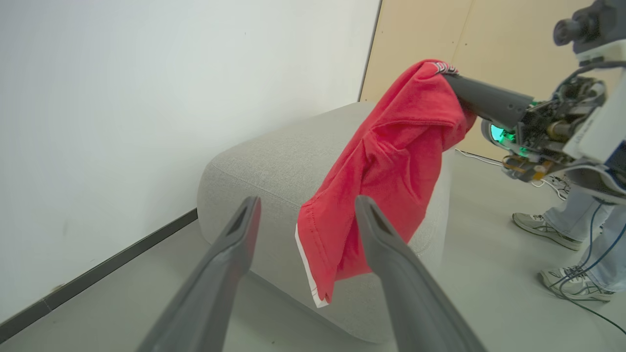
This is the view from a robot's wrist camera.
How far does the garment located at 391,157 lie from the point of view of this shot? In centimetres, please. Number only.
17.5
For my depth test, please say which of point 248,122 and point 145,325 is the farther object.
point 248,122
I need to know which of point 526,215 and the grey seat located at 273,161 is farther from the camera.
point 526,215
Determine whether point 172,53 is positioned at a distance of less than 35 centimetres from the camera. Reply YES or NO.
NO
